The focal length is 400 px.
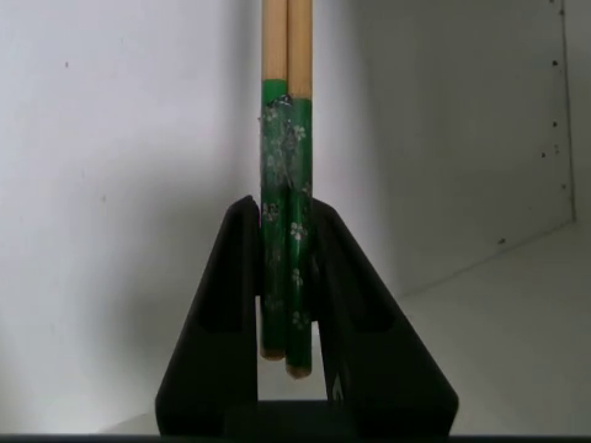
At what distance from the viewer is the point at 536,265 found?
0.27 metres

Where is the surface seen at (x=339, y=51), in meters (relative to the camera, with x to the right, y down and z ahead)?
(0.023, -0.094, 0.221)

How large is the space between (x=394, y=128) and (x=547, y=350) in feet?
0.45

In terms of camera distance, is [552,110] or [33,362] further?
[552,110]

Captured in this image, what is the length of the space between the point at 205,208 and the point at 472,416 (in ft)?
0.48

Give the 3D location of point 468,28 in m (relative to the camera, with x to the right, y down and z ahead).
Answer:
(0.106, -0.119, 0.255)

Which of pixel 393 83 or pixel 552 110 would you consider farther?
pixel 552 110

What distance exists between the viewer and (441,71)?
252mm

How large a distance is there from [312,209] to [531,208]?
0.25 meters

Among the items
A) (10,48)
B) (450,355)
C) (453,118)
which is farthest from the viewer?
(453,118)

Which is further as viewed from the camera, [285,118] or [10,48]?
[10,48]

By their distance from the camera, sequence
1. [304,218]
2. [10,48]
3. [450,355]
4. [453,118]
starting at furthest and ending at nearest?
[453,118] → [450,355] → [10,48] → [304,218]

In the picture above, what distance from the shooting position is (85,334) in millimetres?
179

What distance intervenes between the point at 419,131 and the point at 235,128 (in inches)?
4.61

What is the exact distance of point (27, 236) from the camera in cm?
16.5

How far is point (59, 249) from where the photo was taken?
0.17 m

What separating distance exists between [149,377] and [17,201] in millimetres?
106

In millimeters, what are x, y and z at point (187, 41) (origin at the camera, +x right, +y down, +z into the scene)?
(-52, -87, 186)

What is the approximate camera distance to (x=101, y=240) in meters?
0.18

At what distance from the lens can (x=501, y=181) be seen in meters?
0.29

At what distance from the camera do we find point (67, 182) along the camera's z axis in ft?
0.56

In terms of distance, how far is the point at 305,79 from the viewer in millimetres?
113

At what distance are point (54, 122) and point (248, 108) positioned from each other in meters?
0.09
